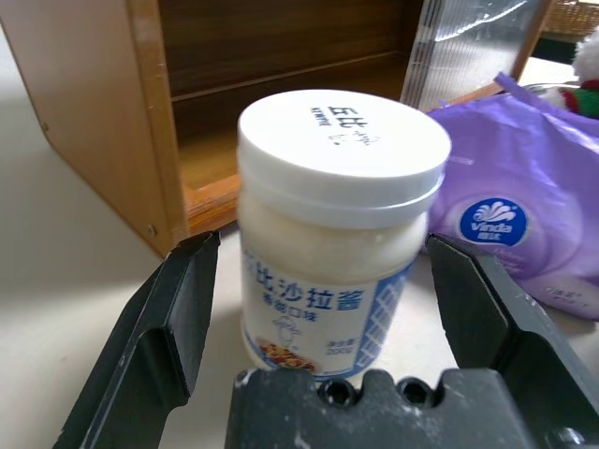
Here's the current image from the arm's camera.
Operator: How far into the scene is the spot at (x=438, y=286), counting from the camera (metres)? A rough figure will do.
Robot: Approx. 0.10 metres.
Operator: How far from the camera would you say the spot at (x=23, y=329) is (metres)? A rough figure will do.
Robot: Approx. 0.15 metres.
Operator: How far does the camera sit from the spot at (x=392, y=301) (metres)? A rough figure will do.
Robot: Approx. 0.11 metres.
